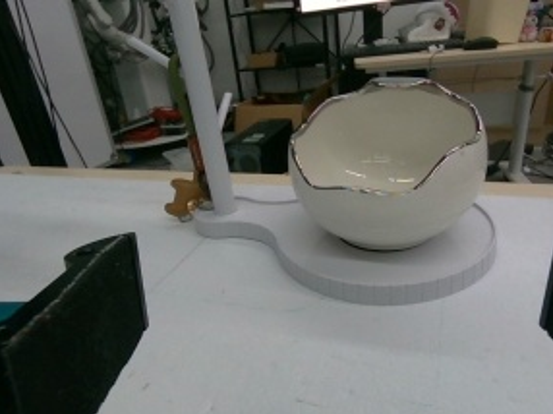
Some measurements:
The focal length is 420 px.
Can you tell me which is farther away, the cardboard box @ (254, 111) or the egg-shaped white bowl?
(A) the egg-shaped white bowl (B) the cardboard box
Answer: B
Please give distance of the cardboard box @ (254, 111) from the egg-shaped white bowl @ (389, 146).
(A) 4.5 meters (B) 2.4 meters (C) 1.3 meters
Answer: B
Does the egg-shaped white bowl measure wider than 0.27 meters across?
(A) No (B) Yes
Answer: A
